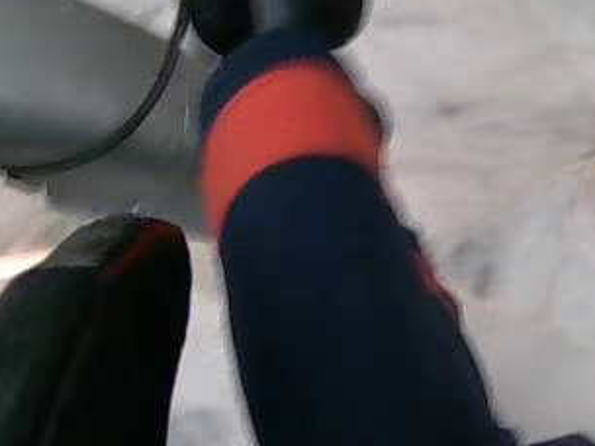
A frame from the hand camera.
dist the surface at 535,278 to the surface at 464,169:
169 mm
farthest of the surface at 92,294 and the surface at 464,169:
the surface at 464,169
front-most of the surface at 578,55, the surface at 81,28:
the surface at 81,28
